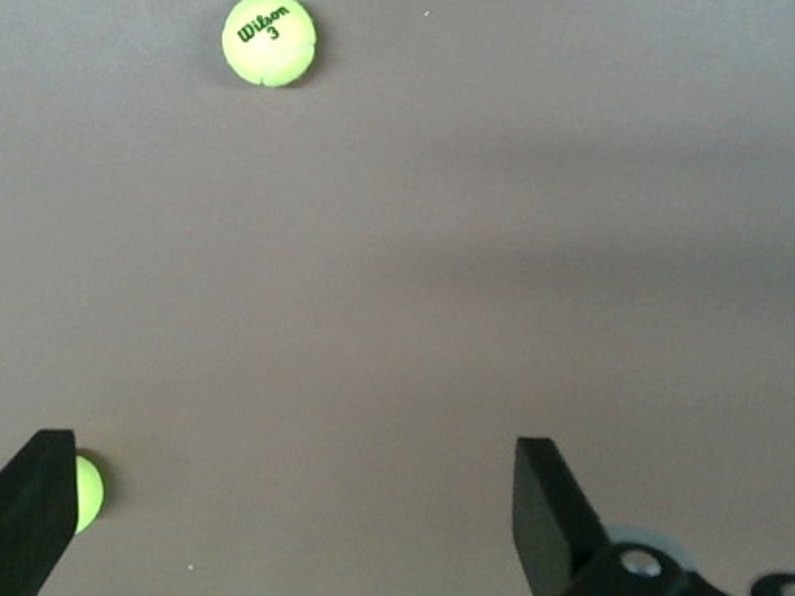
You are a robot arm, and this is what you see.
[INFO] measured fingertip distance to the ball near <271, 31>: 407 mm.
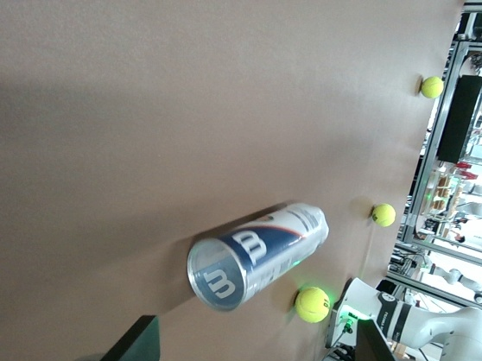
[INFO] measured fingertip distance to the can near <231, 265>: 166 mm.
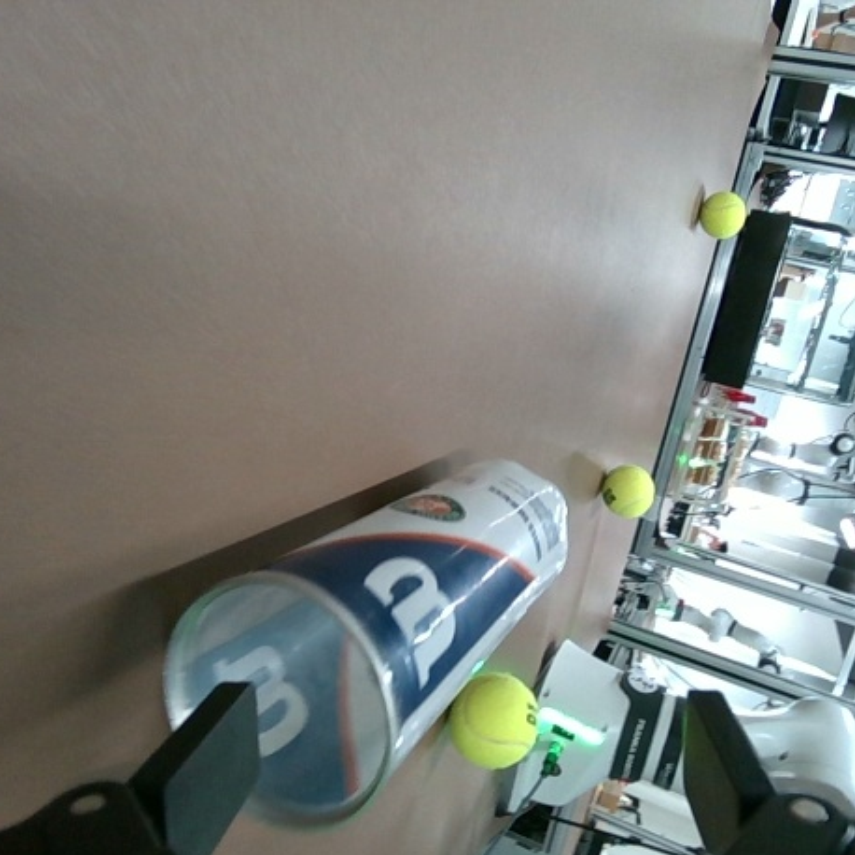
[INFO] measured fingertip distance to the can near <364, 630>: 49 mm.
